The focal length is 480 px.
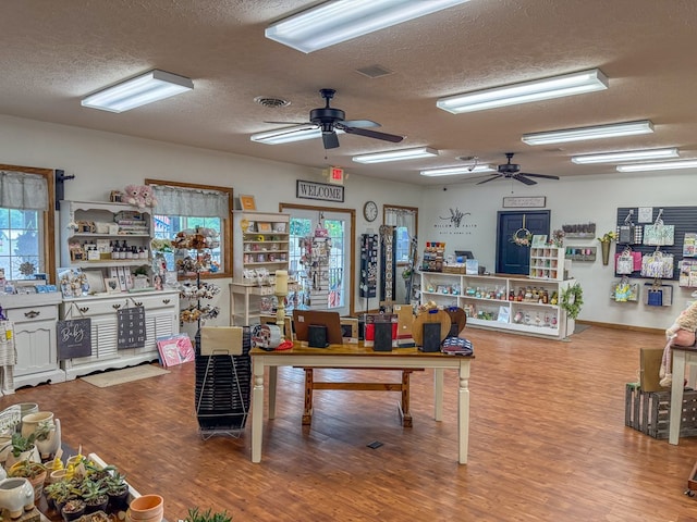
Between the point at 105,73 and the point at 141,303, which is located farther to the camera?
the point at 141,303

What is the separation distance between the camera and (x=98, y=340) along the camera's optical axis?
5.35 m

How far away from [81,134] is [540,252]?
6.59m

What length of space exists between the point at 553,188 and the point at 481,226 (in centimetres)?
163

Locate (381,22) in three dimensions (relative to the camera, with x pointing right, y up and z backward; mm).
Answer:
(166, 1198, -2430)

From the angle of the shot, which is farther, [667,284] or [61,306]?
[667,284]

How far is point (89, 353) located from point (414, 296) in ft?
21.1

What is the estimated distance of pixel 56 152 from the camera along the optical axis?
5.35m

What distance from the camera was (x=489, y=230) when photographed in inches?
399

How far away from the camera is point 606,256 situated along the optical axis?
339 inches

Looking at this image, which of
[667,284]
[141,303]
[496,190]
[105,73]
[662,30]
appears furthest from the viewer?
[496,190]

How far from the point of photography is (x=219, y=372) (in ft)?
12.1

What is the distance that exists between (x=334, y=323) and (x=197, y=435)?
4.81ft

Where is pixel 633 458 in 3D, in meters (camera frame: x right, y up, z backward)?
(2.06, -1.43, -3.51)

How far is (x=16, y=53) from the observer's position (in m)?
3.14

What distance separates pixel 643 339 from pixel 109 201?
8005mm

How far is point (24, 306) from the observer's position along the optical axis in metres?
4.78

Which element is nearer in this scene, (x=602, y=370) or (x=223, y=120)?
(x=223, y=120)

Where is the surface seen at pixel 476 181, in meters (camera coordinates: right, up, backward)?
(2.63, 1.64, -9.95)

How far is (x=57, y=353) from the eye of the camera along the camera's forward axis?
199 inches

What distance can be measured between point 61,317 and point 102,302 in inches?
16.7

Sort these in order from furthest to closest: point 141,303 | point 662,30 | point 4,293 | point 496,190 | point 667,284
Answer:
point 496,190
point 667,284
point 141,303
point 4,293
point 662,30

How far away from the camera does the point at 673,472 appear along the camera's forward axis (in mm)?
3309
